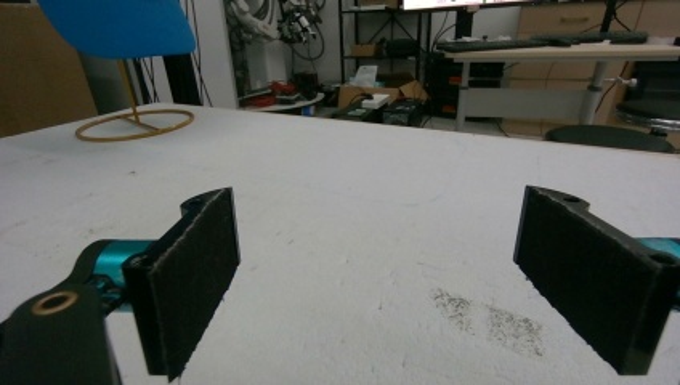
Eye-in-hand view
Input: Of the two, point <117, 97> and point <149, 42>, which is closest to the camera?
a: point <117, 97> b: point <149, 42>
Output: b: point <149, 42>
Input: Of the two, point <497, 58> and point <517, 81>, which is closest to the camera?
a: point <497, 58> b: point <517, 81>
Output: a: point <497, 58>
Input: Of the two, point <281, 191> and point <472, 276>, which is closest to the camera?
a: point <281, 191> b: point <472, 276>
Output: b: point <472, 276>
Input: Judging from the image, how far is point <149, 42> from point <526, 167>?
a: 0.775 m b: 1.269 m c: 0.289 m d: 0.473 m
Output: d: 0.473 m
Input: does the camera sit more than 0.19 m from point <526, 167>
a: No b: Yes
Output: b: Yes
